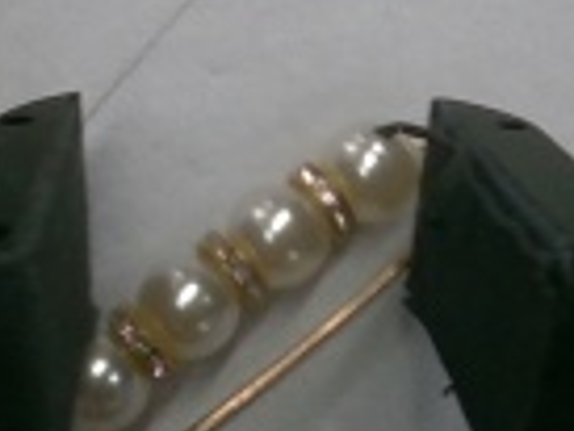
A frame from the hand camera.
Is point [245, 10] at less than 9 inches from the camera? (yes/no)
yes

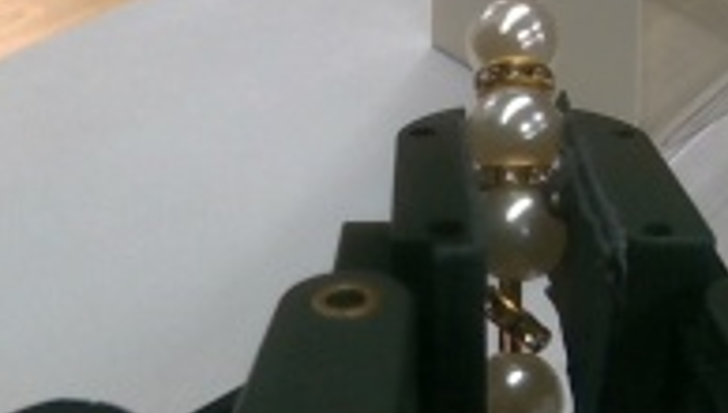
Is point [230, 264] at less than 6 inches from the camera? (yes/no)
no

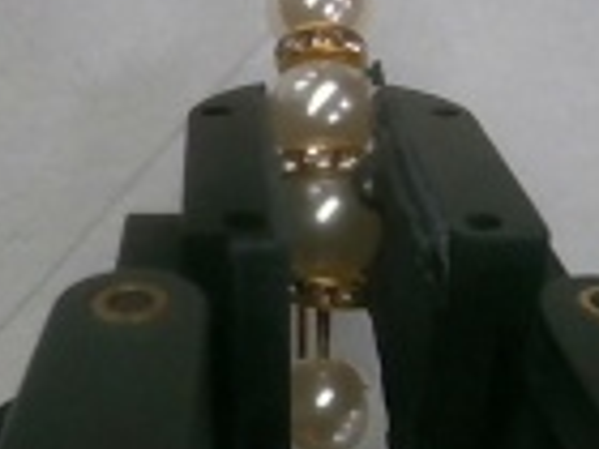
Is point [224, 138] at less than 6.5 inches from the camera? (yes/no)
yes

